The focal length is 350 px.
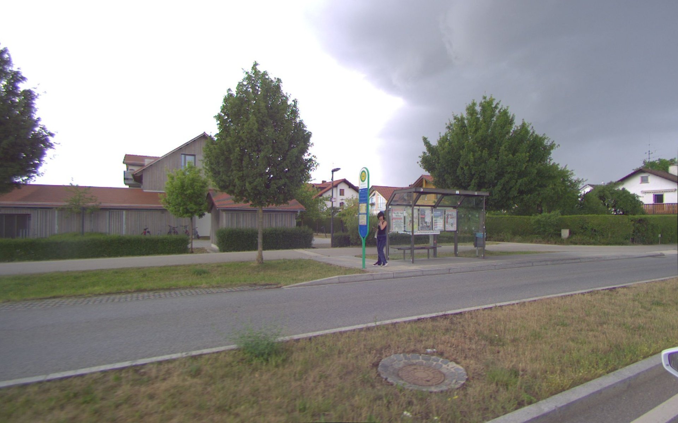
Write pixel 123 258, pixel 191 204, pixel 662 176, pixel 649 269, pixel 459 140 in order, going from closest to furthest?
pixel 649 269 < pixel 123 258 < pixel 459 140 < pixel 191 204 < pixel 662 176

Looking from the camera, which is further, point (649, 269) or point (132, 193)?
point (132, 193)

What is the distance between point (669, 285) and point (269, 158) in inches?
418

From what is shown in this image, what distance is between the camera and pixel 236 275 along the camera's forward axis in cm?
1047

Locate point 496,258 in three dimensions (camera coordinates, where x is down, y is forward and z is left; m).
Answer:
(1.55, 12.45, -5.54)

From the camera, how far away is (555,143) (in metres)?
14.9

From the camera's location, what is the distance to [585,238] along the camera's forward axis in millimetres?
24167

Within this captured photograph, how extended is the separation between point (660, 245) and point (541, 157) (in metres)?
13.0

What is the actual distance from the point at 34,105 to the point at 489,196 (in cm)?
1584

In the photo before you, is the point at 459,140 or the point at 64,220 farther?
the point at 64,220

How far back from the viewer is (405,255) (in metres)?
14.8

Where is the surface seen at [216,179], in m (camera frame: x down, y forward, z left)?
(-1.10, 11.42, 4.09)

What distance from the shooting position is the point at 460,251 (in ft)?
53.0

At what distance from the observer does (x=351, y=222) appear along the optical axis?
64.9 ft

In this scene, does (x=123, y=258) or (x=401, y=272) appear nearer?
(x=401, y=272)

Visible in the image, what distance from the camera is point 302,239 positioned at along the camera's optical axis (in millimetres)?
19106

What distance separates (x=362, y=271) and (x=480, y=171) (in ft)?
27.7

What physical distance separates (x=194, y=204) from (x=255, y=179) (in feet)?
33.3

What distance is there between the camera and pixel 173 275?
415 inches

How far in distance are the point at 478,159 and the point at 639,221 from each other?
58.4 ft

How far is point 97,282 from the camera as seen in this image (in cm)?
896

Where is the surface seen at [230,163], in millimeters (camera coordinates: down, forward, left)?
(-1562, 11076, 3550)

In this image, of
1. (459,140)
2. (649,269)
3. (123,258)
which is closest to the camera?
(649,269)
